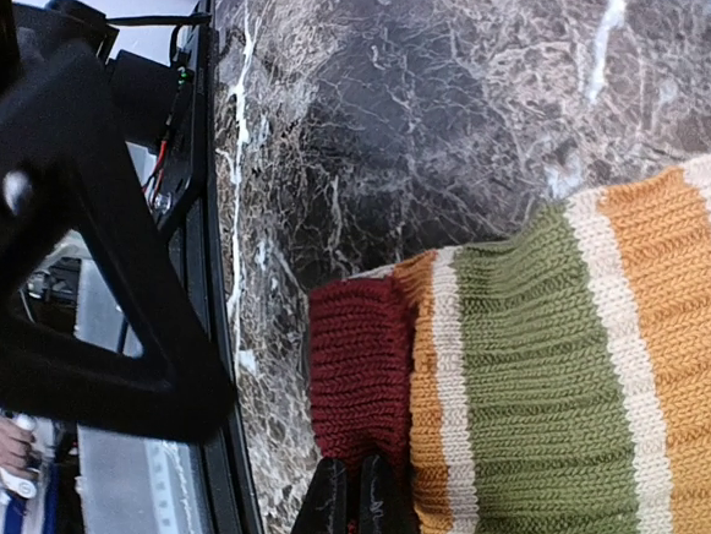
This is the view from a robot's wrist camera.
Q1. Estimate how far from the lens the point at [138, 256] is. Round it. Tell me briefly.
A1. Roughly 7 cm from the viewpoint.

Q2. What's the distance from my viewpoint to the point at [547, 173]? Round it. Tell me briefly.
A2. Estimated at 8 cm.

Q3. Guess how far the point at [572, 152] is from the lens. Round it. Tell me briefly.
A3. Roughly 8 cm.

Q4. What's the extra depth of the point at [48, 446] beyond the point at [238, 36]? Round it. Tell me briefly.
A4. Looks like 37 cm.

